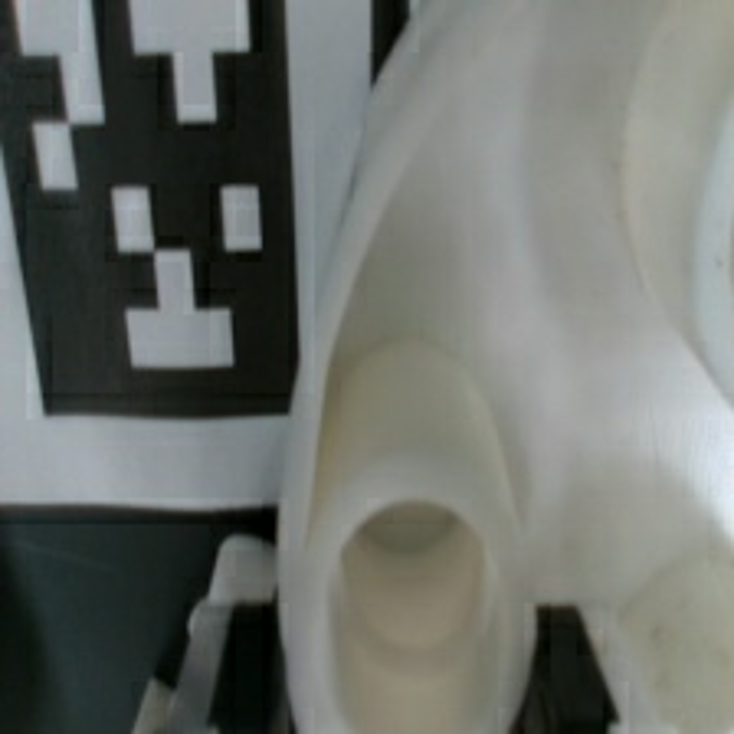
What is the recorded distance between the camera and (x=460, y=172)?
66mm

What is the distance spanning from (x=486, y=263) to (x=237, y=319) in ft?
0.151

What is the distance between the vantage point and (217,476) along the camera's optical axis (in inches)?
3.94

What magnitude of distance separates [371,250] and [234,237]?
3.3 centimetres

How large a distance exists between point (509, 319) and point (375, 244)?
20 millimetres

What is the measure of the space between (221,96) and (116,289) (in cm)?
2.8

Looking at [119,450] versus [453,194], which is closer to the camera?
[453,194]

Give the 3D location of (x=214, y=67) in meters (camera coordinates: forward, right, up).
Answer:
(0.083, -0.025, 0.026)

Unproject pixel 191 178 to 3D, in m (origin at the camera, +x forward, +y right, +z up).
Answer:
(0.087, -0.030, 0.017)

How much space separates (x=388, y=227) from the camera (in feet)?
0.220

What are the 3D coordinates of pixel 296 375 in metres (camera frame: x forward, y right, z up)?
(0.094, -0.014, -0.001)

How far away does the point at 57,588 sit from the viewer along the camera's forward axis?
0.107m

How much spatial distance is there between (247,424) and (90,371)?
2.9 cm

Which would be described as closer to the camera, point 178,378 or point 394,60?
point 394,60

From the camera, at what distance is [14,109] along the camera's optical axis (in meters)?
0.085

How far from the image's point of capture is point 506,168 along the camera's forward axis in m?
0.066

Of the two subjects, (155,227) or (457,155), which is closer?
(457,155)

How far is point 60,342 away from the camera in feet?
0.309

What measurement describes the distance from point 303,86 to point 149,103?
0.025 meters

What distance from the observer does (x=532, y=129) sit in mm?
65

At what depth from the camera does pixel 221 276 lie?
91 mm
